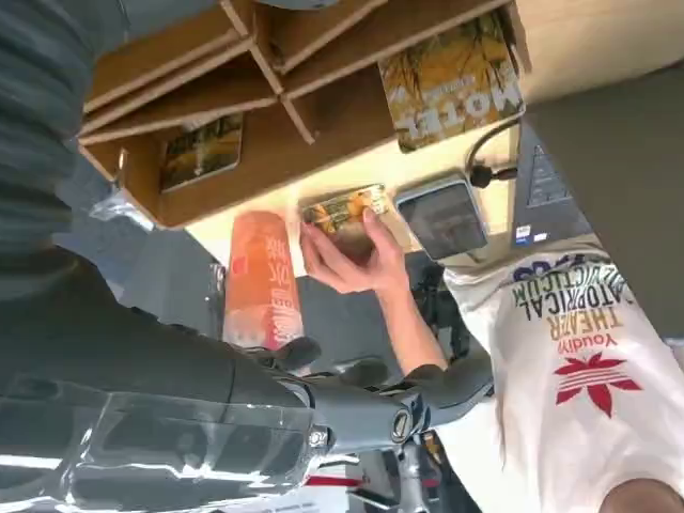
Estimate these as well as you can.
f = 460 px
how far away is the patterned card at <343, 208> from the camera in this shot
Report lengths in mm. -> It's roughly 494 millimeters from the lens.
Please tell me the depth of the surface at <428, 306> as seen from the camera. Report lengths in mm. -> The camera is 2279 millimeters from the surface at <428, 306>.
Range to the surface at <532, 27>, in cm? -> Roughly 32 centimeters from the viewpoint.
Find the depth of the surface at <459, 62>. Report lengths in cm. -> Around 20 centimeters.
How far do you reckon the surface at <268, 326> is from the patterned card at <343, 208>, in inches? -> Just about 6 inches.
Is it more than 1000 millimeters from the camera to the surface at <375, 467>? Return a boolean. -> True
